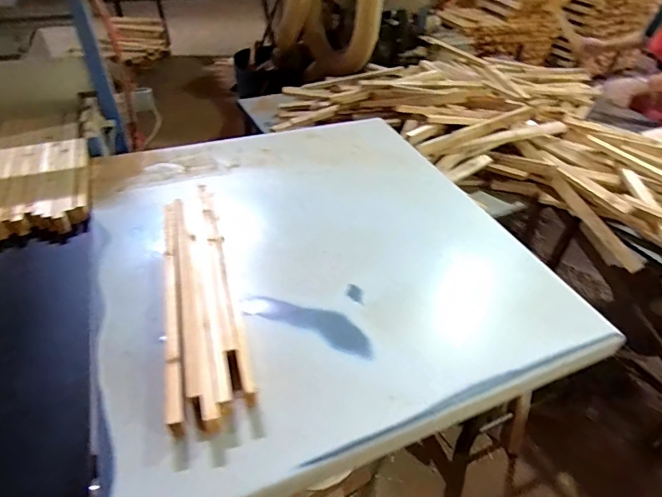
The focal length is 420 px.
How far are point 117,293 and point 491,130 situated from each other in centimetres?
129.9

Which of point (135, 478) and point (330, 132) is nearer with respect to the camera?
point (135, 478)

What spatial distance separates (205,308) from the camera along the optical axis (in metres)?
0.69

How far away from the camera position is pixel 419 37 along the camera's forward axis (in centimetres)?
244.4

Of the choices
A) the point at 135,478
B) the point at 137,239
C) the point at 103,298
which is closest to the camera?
the point at 135,478

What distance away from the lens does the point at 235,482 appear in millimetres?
534

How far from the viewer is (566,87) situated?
2.07m

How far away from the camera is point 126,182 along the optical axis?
1.01 meters

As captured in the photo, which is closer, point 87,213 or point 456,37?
point 87,213

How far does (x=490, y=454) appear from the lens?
1.47 metres

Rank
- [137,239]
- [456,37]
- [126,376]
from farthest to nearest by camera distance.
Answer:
[456,37]
[137,239]
[126,376]

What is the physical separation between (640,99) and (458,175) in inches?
60.36

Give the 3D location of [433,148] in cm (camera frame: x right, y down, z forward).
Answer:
(35.6, -34.6, 145.8)

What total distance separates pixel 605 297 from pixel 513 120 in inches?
42.66

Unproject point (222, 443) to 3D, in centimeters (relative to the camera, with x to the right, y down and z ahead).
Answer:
(-14.8, 26.4, 56.9)

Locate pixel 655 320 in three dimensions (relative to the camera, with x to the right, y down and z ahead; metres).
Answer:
(1.334, 0.298, 1.724)

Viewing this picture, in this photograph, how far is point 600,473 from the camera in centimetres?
154.8

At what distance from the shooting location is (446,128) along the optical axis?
148.1 centimetres

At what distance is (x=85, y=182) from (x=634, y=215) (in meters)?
1.57

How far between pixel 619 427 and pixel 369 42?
206.5cm

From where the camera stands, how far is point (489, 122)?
1495 millimetres

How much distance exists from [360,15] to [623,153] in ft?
4.48
